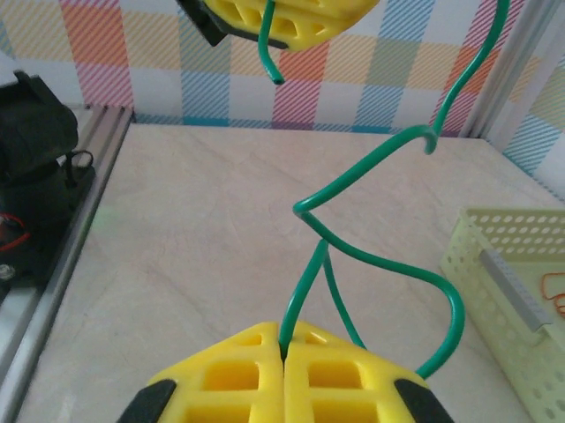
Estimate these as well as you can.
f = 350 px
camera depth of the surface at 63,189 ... 37 centimeters.
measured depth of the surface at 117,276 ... 35 centimeters.
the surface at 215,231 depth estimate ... 41 centimeters.
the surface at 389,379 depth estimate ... 6 centimeters.
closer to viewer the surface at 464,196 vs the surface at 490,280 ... The surface at 490,280.
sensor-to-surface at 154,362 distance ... 28 centimeters.
